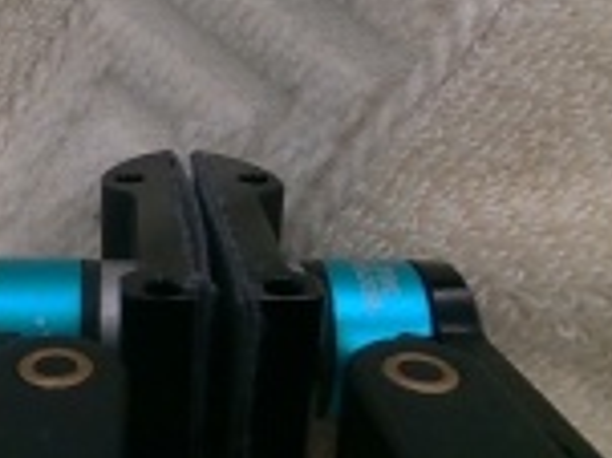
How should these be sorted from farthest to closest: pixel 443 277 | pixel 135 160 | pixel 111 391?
pixel 135 160
pixel 443 277
pixel 111 391

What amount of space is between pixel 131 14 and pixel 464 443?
8.7 centimetres

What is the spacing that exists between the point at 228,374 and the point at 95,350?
0.051 feet

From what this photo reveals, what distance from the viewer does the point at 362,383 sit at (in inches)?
2.96

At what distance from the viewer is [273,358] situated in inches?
3.19

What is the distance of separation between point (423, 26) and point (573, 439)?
6.7 centimetres

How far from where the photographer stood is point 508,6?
13.0cm

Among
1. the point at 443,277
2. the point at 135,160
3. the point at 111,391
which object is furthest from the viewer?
the point at 135,160

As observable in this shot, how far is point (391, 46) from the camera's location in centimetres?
12.6

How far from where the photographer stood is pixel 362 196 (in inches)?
4.77

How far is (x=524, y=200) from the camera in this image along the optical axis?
0.406ft

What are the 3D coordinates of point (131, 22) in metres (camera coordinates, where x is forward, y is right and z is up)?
(0.131, -0.026, 0.032)

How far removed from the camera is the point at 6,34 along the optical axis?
12.2 cm

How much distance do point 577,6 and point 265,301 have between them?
76mm

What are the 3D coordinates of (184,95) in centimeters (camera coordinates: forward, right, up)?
(13.1, -1.8, 2.0)

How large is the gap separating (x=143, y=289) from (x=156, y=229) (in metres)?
0.01

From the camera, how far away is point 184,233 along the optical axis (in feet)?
0.29

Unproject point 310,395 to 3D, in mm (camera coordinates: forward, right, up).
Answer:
(83, 0, -15)

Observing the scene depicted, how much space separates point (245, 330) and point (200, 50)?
0.07 metres

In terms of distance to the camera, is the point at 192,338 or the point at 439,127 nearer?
the point at 192,338

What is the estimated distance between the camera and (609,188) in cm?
12.6

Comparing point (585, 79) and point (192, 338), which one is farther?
point (585, 79)
